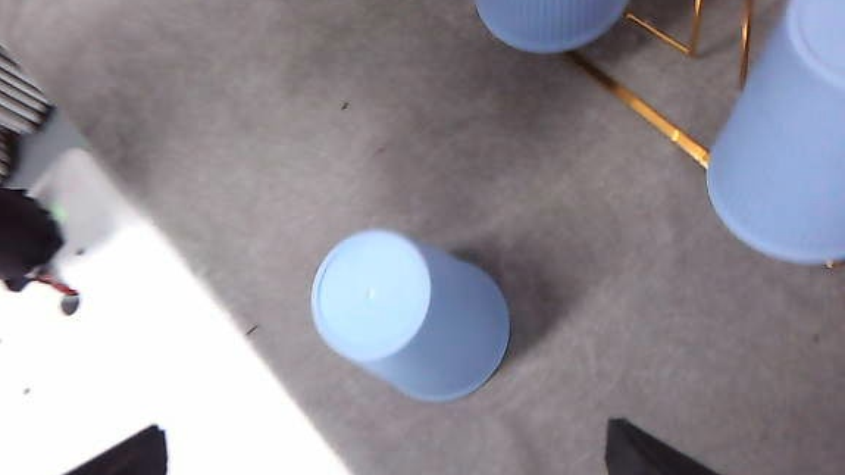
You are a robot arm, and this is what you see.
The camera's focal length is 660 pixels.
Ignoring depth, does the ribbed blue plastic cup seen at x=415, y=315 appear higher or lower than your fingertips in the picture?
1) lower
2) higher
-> 2
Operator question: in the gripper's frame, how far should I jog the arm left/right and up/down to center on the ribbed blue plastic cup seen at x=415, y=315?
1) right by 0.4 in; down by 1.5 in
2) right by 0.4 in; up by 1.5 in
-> 1
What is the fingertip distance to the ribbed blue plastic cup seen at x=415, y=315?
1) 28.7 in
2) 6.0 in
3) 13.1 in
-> 2
